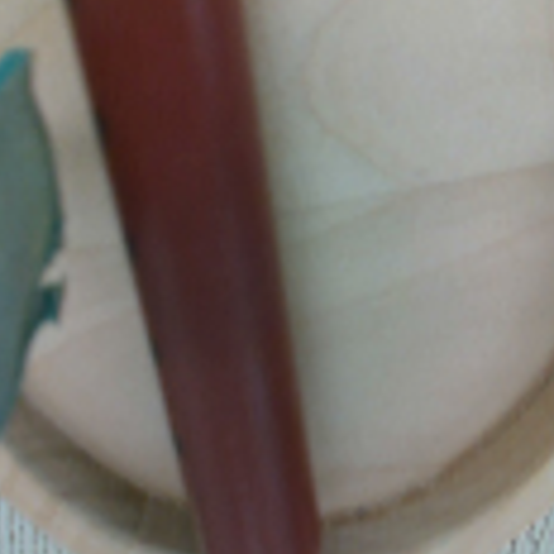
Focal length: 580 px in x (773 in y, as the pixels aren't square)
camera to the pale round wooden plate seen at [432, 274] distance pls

The range from the camera to the pale round wooden plate seen at [432, 274] is 86 mm.

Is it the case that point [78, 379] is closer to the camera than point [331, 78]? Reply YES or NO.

NO.

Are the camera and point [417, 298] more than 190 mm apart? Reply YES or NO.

NO.

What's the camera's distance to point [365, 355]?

The camera depth at point [365, 355] is 91 mm.

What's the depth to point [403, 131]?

In this image, the depth of point [403, 131] is roughly 80 mm.

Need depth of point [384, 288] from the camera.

In this image, the depth of point [384, 288] is roughly 87 mm.

